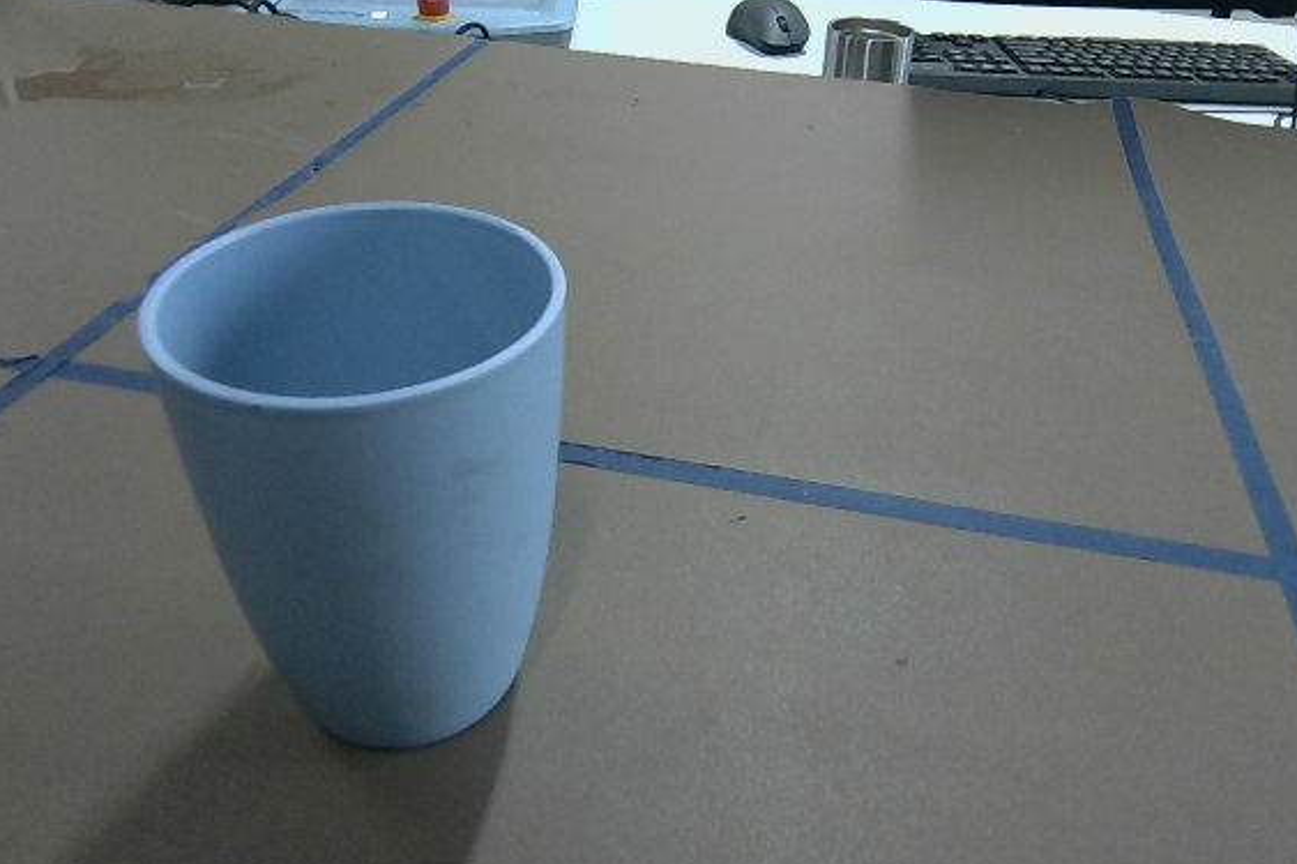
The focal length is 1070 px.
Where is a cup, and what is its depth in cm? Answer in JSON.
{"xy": [358, 360], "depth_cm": 24.4}
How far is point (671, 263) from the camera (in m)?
0.451
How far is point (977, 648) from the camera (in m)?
0.278
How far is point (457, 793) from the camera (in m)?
0.234
